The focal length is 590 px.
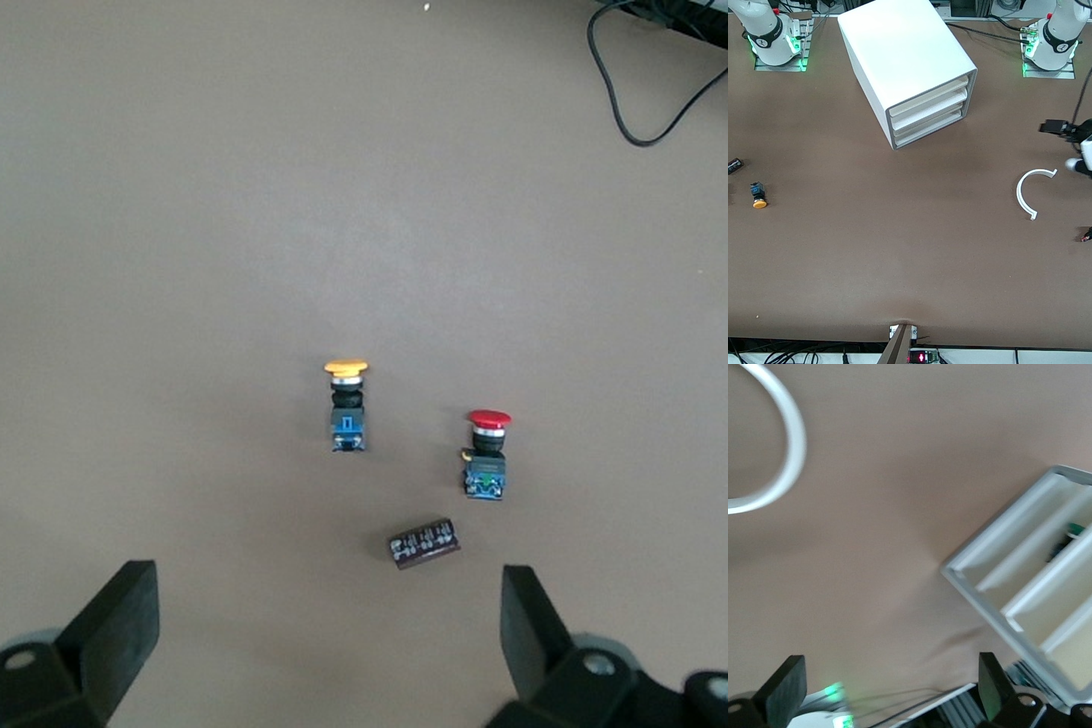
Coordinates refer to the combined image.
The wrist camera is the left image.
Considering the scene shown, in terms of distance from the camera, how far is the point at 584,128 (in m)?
0.534

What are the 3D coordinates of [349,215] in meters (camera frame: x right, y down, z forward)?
(-0.013, -0.137, 0.546)

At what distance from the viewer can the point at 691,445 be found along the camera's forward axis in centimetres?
54.7

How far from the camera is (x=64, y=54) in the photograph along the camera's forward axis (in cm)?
54.6

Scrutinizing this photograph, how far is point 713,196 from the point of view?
0.534 metres

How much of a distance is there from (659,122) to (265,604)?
0.586m

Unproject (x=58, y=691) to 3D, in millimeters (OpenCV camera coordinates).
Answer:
(-52, 56, 100)

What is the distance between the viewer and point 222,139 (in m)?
0.546

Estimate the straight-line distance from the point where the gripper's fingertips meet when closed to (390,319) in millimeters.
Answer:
401

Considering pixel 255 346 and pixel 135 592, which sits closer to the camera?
pixel 135 592

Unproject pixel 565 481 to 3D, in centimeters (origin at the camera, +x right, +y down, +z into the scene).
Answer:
(19.1, 11.2, 55.3)

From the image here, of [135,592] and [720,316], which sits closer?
[135,592]

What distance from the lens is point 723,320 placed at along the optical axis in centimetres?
54.0

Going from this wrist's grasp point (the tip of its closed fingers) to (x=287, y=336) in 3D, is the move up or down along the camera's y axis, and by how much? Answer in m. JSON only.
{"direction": "up", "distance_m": 0.087}

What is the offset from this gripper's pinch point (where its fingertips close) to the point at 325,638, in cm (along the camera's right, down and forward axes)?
(-3.0, 20.8, 40.5)

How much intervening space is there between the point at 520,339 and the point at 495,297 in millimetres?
45

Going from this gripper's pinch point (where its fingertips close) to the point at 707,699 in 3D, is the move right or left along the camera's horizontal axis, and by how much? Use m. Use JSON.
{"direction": "right", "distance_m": 0.064}

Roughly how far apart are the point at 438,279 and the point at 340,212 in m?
0.110

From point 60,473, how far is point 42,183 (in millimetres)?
276

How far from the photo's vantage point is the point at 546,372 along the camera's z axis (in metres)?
0.548

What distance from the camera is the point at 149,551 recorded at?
570 millimetres

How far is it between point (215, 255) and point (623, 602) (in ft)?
1.677

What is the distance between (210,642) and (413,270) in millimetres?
411

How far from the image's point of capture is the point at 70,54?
21.51 inches

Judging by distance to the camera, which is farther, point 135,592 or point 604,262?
point 604,262
